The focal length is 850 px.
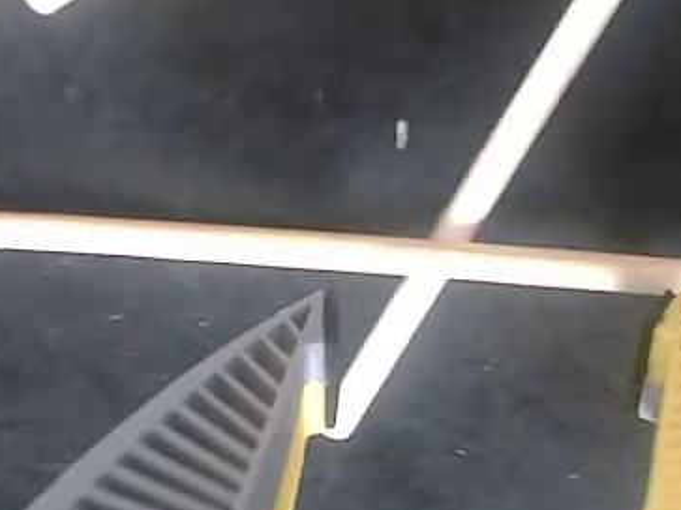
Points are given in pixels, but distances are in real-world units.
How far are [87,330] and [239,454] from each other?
7.2 centimetres

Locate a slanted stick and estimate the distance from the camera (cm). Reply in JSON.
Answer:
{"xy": [590, 40], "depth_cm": 12.3}

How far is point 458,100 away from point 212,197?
0.146 ft

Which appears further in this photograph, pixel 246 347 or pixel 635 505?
pixel 635 505

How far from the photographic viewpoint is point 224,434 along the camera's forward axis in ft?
0.330

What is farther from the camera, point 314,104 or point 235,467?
point 314,104

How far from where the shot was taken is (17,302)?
160 millimetres

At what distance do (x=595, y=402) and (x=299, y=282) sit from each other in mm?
56

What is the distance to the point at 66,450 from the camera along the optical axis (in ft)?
0.567

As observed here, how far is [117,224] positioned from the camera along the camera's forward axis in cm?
14.8

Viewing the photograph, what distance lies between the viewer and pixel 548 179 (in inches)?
5.24

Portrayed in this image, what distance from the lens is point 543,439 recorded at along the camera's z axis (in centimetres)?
15.4

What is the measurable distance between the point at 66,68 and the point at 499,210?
7.3 cm

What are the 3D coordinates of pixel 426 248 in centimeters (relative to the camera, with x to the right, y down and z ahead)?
(1.4, -0.1, 14.0)

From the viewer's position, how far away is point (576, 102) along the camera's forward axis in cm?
12.7

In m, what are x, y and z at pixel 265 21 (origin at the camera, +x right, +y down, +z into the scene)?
(-0.012, -0.036, 0.131)

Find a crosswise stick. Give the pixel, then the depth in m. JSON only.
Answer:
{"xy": [404, 254], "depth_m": 0.141}

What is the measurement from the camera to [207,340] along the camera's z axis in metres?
0.157
